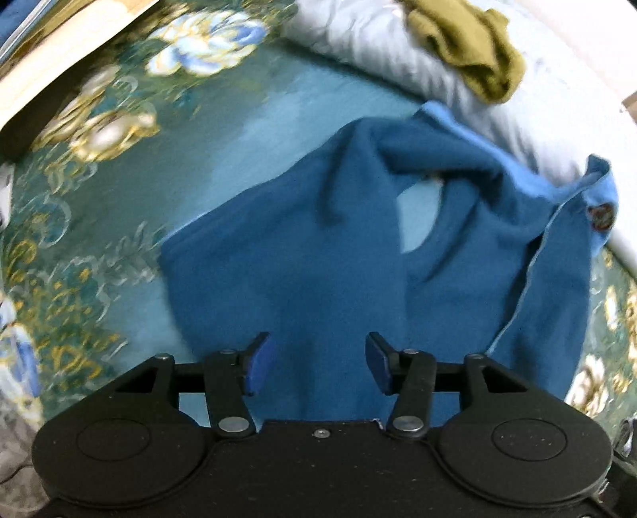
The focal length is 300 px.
**Kindly provide the distance between the blue garment at pixel (x=319, y=255) and the floral bedspread at pixel (x=120, y=191).**
About 9.0 inches

**pixel (x=97, y=397) further than 5 inches from cam**
No

**Would the floral bedspread at pixel (x=120, y=191) be farther from the viewpoint than the grey-blue pillow at pixel (x=382, y=44)?**
No

**What's the depth of the blue garment at pixel (x=319, y=255) in this frame?**
About 10.3 inches

**Can you estimate how far the grey-blue pillow at pixel (x=382, y=44) is from the olive garment at pixel (x=474, y=52)?**
About 4.9 inches

**Judge whether the olive garment at pixel (x=474, y=52) lies more than 21 inches away from the camera.**
No

**Check whether the distance from the camera to pixel (x=333, y=255) exceeds 21 inches.**
No

